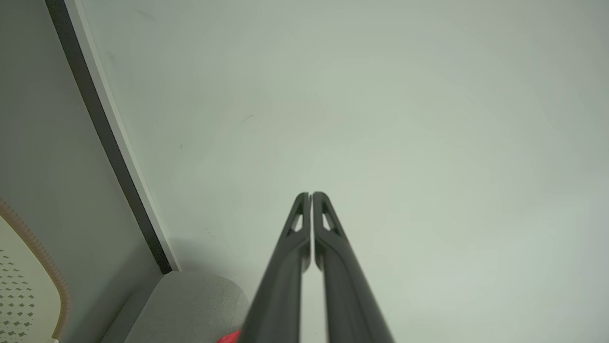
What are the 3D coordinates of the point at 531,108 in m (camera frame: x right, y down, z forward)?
(0.529, -0.148, 0.539)

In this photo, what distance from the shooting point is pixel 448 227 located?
0.715 meters

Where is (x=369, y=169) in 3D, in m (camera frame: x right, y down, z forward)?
(0.172, -0.006, 0.627)

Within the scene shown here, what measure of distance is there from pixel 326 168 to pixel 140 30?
1.635 ft

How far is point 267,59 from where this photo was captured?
50.4cm

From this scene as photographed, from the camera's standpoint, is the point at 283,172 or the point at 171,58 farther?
the point at 283,172

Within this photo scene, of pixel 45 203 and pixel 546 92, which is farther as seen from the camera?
pixel 546 92

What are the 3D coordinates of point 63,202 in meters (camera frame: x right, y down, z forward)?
(-0.509, 0.065, 0.486)

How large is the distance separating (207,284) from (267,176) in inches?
13.53

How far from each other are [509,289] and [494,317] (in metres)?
0.193

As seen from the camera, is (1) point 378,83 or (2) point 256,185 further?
(2) point 256,185

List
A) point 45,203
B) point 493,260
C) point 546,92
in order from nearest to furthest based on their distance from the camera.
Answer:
point 45,203
point 546,92
point 493,260

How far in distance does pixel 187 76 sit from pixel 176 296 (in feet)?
1.770

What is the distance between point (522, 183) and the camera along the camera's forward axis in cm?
63.1

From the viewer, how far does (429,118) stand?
560mm

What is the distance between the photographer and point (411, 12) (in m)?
0.461

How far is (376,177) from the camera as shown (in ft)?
2.096

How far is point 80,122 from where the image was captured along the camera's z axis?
20.82 inches

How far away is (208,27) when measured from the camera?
47.6cm

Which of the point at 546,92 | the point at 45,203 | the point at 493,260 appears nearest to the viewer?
the point at 45,203

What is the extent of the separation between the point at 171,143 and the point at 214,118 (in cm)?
13.5

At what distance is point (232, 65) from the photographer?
51.1cm

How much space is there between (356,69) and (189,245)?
0.711 m
